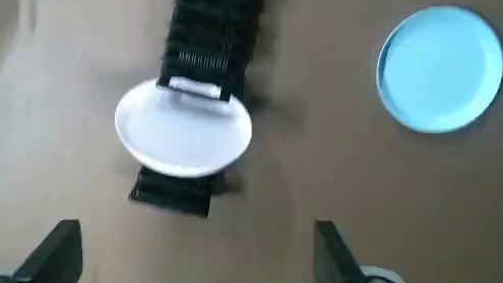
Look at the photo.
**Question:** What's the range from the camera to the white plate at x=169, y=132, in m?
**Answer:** 0.538 m

